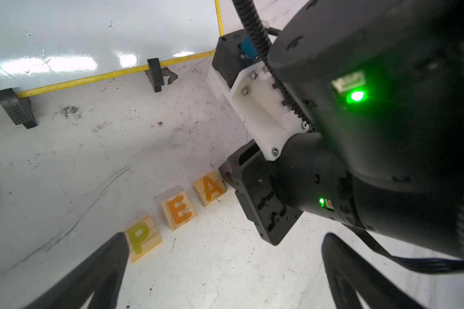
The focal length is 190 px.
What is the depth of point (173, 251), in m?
0.20
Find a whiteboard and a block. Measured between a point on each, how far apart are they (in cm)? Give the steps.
Whiteboard: pixel (51, 24), depth ≈ 19.1 cm
Block: pixel (143, 236), depth ≈ 18.9 cm
Difference in the image plane ≈ 21.6 cm
Depth difference = 19.1 − 18.9 = 0.2 cm
Distance = √(difference in the image plane² + depth difference²) = √(21.6² + 0.2²) = 21.6 cm
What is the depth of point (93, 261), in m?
0.07
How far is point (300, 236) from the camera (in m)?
0.25
